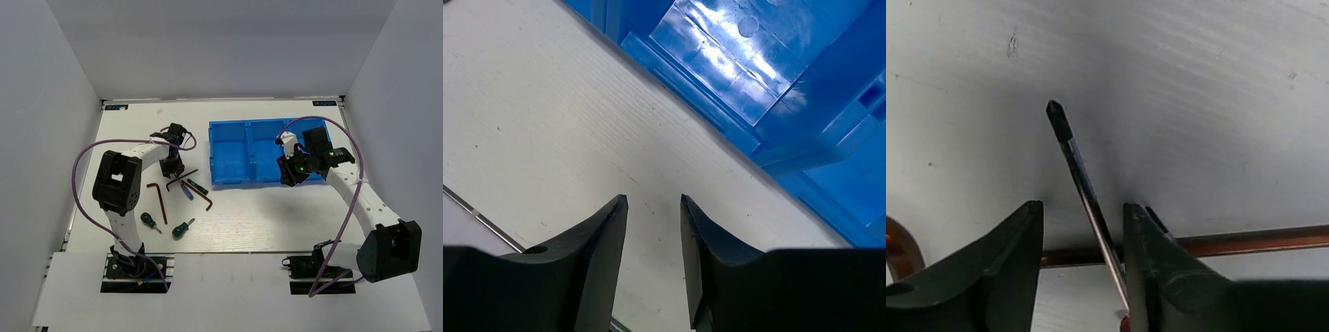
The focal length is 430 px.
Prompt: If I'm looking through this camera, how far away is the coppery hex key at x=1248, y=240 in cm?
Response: 15.2 cm.

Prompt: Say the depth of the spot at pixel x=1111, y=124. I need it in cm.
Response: 13.3 cm.

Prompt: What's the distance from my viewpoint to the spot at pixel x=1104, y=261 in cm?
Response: 16.0 cm.

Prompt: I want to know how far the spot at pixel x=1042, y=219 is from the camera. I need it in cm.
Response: 15.1 cm.

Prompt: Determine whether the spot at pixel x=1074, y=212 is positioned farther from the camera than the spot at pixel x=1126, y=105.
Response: Yes.

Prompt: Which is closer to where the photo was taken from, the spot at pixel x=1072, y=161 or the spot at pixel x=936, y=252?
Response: The spot at pixel x=1072, y=161.

